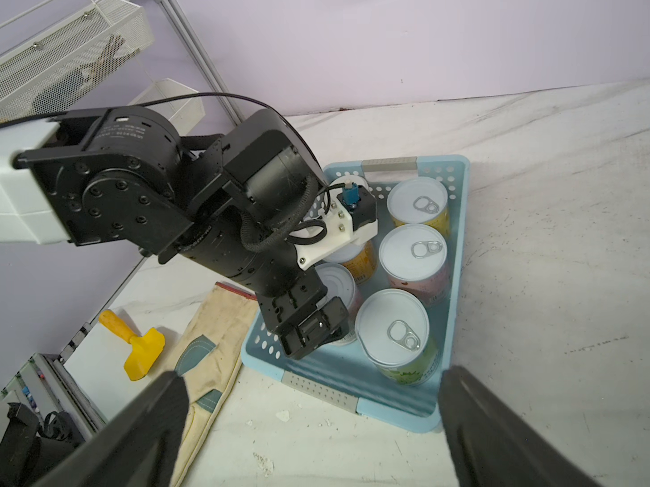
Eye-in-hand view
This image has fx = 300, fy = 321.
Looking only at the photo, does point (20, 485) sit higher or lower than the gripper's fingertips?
Point (20, 485) is lower in the photo.
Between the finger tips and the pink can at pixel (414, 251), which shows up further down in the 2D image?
In the 2D image, the finger tips appear further down.
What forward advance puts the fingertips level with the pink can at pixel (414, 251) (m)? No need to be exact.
The pink can at pixel (414, 251): 0.23 metres.
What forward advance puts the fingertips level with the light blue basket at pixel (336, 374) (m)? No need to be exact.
The light blue basket at pixel (336, 374): 0.18 metres.
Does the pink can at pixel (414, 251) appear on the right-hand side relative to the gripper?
Yes.
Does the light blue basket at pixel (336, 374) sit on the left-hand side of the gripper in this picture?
No.
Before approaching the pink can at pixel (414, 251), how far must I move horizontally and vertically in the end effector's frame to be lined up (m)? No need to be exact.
The in-plane displacement from the gripper axis to the pink can at pixel (414, 251) amounts to 0.12 metres to the right and 0.10 metres down.
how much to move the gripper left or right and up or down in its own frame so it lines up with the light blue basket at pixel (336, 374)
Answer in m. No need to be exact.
It's 0.03 metres to the right and 0.23 metres down in the gripper's frame.
